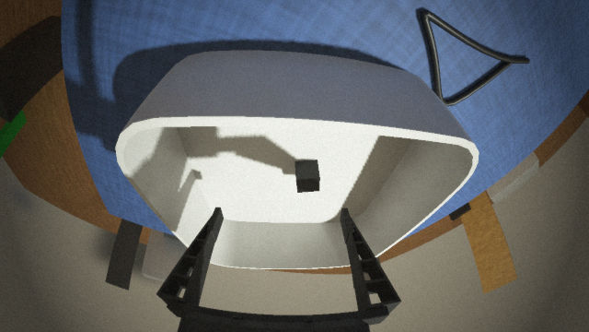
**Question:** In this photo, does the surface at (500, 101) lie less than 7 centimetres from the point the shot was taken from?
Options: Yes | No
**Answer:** No

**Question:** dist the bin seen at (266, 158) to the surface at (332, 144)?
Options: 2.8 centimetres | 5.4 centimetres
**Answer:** 5.4 centimetres

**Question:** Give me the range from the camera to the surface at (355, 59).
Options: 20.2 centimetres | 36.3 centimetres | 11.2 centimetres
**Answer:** 11.2 centimetres

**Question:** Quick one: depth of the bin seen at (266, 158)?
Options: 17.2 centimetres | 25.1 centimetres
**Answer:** 17.2 centimetres

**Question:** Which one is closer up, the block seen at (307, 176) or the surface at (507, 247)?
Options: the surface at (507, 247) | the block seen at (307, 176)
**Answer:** the block seen at (307, 176)

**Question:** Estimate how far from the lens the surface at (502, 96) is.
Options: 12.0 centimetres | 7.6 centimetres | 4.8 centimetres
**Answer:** 12.0 centimetres

